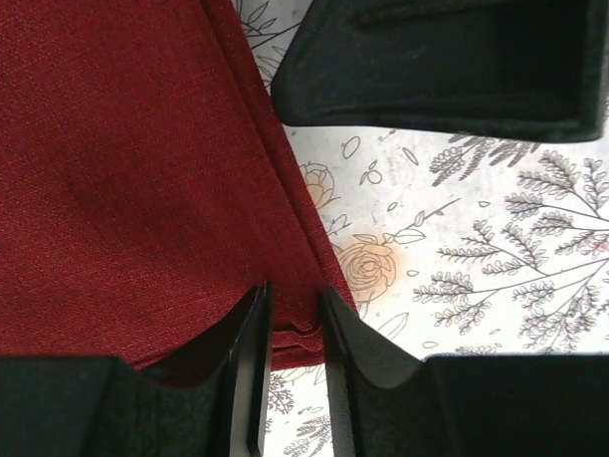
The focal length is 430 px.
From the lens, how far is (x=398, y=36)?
0.308 ft

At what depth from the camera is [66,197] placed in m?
0.141

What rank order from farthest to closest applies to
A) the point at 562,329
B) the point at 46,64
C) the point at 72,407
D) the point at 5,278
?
the point at 562,329, the point at 5,278, the point at 46,64, the point at 72,407

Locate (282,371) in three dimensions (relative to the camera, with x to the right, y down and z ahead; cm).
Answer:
(-0.9, 6.0, 17.9)

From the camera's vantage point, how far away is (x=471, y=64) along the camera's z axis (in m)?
0.088

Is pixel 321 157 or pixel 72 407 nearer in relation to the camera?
pixel 72 407

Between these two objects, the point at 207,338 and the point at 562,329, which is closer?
the point at 207,338

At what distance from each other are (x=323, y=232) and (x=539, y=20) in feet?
0.298

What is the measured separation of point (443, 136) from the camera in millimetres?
151

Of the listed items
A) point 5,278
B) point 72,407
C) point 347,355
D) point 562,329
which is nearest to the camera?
point 72,407

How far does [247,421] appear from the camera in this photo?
8.5cm

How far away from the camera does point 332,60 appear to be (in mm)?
104

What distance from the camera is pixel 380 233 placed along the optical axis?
162mm

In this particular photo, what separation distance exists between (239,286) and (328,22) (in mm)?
93

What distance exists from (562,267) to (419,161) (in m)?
0.081

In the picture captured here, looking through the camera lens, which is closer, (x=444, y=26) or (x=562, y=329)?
(x=444, y=26)

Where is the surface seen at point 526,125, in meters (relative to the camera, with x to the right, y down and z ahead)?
(0.041, -0.019, 0.079)

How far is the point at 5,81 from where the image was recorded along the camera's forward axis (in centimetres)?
12.7

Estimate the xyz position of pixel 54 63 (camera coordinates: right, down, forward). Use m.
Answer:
(-0.074, -0.049, 0.126)

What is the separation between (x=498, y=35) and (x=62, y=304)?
15.9 cm

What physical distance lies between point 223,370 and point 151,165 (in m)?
0.088

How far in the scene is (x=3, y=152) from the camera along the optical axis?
0.134 m

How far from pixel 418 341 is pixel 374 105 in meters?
0.115
